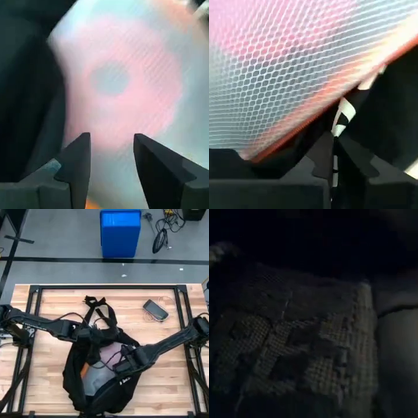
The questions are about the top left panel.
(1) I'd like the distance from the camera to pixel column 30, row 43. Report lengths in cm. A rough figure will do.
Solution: 14 centimeters
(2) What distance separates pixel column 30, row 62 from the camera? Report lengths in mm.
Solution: 141 millimeters
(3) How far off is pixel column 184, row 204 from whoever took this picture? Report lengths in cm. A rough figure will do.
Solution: 6 centimeters
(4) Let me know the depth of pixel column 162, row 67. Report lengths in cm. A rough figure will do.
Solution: 19 centimeters
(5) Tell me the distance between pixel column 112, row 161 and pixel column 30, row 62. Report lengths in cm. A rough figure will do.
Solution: 10 centimeters
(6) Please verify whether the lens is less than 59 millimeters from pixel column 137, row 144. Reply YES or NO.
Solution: NO
